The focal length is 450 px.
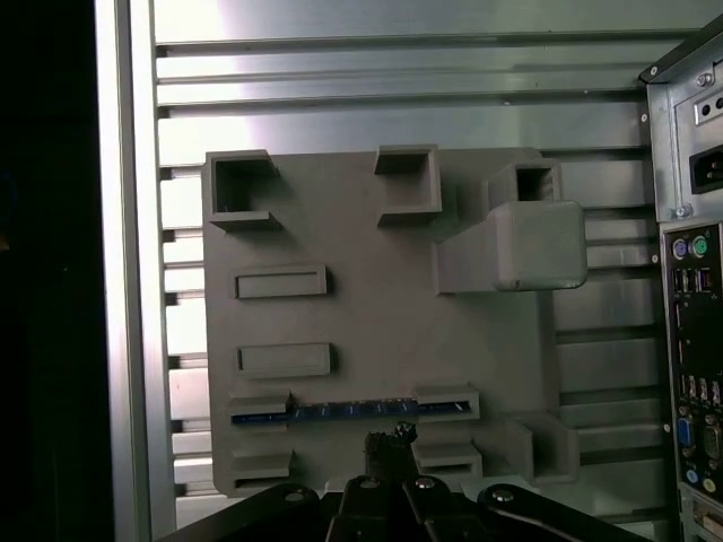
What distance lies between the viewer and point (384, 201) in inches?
10.98

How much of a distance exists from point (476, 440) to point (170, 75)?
0.302 m

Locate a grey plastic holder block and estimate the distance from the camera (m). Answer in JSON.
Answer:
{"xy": [373, 306], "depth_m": 0.277}

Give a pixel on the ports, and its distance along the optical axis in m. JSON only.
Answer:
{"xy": [698, 245], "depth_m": 0.255}

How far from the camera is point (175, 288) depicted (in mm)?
280

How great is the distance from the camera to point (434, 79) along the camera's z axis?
11.44 inches

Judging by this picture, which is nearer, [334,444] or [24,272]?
[334,444]

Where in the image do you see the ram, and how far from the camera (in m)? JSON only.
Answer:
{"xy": [339, 411], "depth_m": 0.259}

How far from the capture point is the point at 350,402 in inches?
10.72

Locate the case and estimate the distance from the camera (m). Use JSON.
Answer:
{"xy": [677, 125], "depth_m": 0.283}

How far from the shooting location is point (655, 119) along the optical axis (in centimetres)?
28.8

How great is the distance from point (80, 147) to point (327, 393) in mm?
1058

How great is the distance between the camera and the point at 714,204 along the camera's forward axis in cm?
25.9

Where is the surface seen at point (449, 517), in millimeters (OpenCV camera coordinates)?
(19, 51, 95)

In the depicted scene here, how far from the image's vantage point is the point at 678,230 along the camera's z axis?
26.8 cm

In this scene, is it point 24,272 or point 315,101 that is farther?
point 24,272

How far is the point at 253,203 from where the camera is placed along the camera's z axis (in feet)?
0.909

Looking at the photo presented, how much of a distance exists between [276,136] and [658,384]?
0.971 ft

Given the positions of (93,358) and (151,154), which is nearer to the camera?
(151,154)

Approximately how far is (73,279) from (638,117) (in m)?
1.117

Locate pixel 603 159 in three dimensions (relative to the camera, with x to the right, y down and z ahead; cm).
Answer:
(16.3, -7.8, 29.6)
